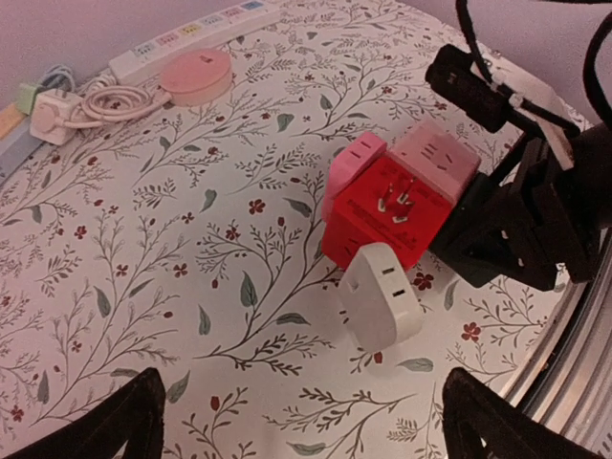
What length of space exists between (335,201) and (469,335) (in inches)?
6.79

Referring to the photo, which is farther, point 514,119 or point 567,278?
point 567,278

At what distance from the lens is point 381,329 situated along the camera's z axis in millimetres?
164

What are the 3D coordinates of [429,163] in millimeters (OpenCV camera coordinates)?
(86, -42, 208)

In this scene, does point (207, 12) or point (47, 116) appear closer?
point (47, 116)

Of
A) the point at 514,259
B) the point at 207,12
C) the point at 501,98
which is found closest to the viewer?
the point at 501,98

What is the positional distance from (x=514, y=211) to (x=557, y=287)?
21.0cm

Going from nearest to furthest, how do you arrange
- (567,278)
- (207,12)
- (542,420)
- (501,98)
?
(501,98) → (542,420) → (567,278) → (207,12)

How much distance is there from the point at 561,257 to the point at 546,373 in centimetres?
17.9

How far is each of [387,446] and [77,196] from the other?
0.404 meters

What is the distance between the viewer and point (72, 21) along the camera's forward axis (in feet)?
1.177

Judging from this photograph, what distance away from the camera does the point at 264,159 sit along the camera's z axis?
341 millimetres

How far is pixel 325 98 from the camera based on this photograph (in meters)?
0.391

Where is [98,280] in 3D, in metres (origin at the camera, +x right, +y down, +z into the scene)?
(-0.199, 0.054, 0.271)

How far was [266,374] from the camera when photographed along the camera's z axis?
0.766 feet

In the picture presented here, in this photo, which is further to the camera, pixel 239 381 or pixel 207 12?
pixel 207 12

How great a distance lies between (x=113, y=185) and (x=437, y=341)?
0.366m

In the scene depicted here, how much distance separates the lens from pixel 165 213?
0.308 meters

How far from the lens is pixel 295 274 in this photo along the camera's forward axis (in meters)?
0.275

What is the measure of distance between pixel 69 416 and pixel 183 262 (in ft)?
0.610

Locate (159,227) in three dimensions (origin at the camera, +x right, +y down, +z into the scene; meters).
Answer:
(-0.141, 0.002, 0.300)

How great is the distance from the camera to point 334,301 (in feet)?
0.863

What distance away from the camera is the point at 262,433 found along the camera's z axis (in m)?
0.210
